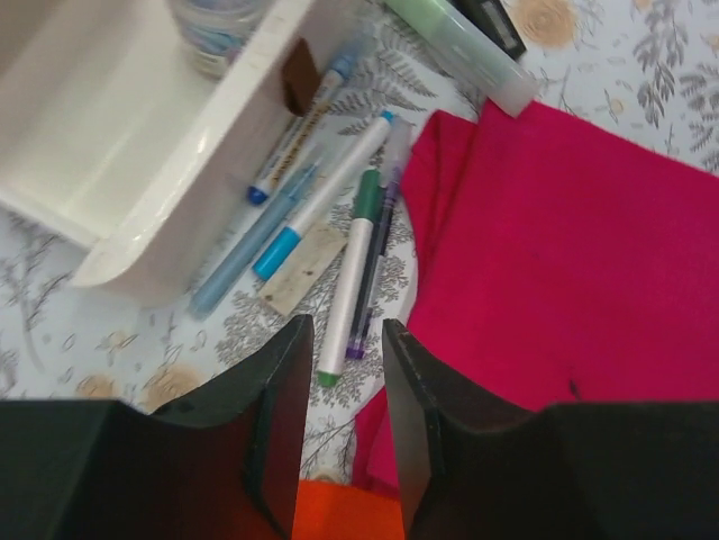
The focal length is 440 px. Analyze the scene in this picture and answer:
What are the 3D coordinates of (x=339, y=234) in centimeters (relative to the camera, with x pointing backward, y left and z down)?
(-24.3, 0.6, -2.2)

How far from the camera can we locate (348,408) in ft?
0.78

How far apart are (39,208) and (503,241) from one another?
220mm

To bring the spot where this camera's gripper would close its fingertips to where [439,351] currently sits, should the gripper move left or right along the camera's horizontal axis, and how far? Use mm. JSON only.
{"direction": "right", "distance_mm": 48}

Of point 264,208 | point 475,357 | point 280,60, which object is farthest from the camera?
point 264,208

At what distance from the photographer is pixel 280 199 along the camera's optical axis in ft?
0.81

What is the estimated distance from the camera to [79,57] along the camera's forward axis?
0.834ft

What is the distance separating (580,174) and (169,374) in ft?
0.85

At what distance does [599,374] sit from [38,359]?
11.66 inches

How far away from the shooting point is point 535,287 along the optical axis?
242 millimetres

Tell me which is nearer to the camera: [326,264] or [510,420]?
[510,420]

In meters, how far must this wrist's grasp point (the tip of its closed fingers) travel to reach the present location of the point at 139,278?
0.10

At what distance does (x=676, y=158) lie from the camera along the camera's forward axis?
0.950ft

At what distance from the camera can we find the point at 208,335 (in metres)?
0.24

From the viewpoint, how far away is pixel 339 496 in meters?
0.21

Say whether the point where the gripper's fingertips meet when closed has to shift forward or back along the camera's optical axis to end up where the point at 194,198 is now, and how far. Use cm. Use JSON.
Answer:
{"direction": "forward", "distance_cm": 3.6}

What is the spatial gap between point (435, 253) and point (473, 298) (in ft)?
0.10

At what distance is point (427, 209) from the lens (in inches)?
9.97

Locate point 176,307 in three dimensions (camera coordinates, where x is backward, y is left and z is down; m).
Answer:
(-0.237, 0.094, 0.018)

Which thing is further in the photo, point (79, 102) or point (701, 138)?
point (701, 138)

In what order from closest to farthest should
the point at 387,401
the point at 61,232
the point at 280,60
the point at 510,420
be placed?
the point at 510,420 < the point at 387,401 < the point at 61,232 < the point at 280,60

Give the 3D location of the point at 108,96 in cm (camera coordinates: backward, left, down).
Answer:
(-25.2, 14.0, -10.3)

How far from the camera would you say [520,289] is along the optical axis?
0.24 m

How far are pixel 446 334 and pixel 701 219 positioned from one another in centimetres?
17.8

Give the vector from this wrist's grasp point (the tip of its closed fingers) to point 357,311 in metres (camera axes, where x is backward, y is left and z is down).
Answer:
(-0.093, -0.005, 0.002)

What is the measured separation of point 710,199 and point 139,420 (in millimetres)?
339

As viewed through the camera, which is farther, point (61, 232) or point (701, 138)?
point (701, 138)
